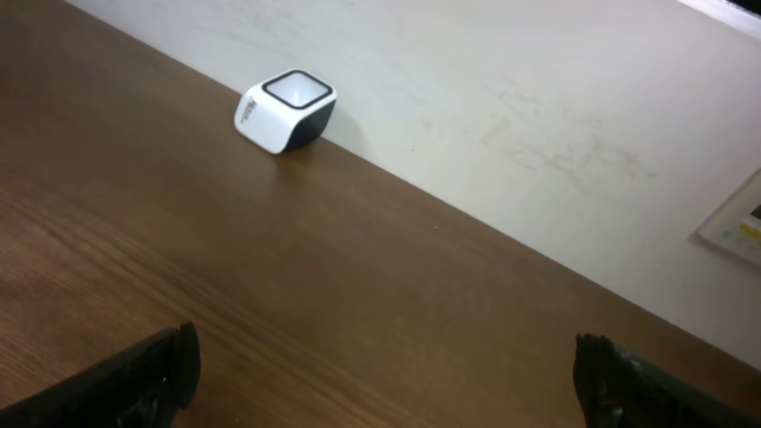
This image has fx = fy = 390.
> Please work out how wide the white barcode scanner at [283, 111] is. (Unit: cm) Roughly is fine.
12 centimeters
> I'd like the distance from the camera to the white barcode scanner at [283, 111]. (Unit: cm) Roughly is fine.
50 centimeters
